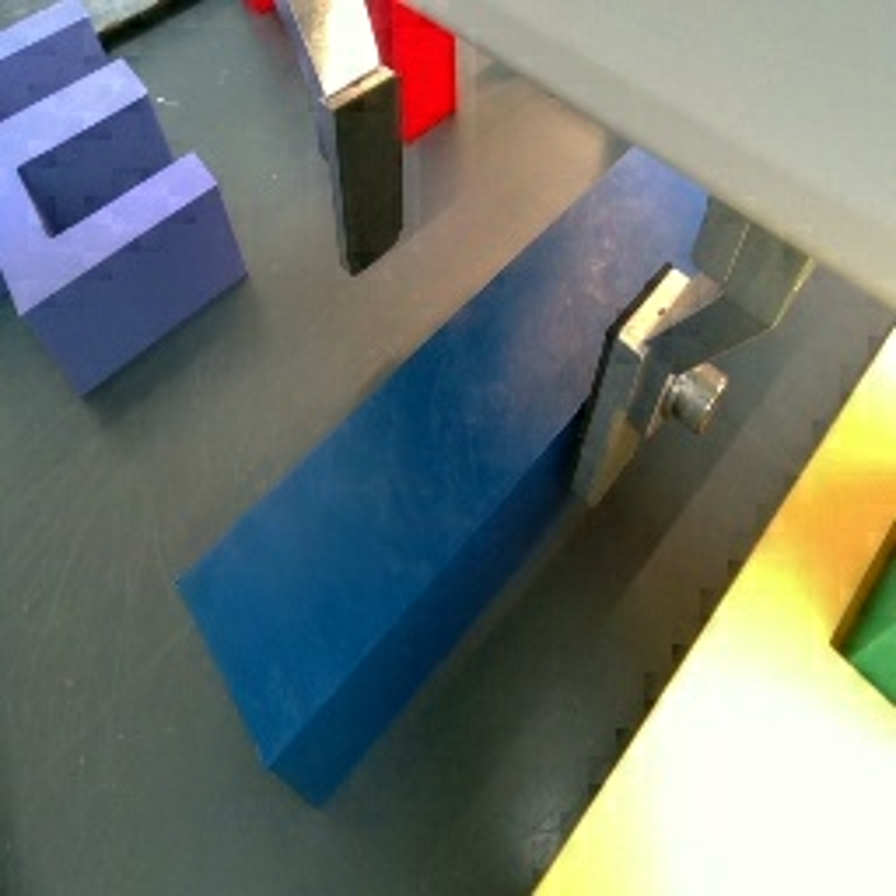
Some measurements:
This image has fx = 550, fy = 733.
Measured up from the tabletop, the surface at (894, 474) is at 5 cm.
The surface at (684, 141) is 10 cm above the tabletop.
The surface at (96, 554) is 0 cm above the tabletop.
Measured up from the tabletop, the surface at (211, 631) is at 4 cm.
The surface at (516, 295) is 4 cm above the tabletop.
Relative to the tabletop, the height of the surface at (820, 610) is 5 cm.
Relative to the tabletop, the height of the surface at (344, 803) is 0 cm.
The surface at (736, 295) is 6 cm above the tabletop.
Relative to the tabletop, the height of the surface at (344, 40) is 8 cm.
